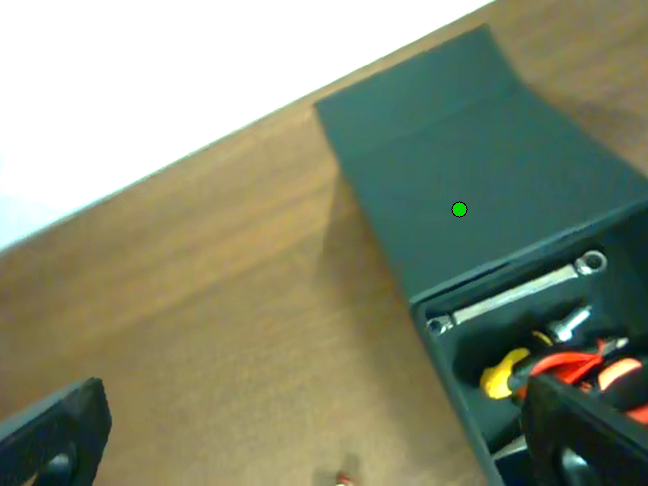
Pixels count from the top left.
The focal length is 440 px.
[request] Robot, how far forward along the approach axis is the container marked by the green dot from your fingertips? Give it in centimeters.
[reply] ~26.7cm
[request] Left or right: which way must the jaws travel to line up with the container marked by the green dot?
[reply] right
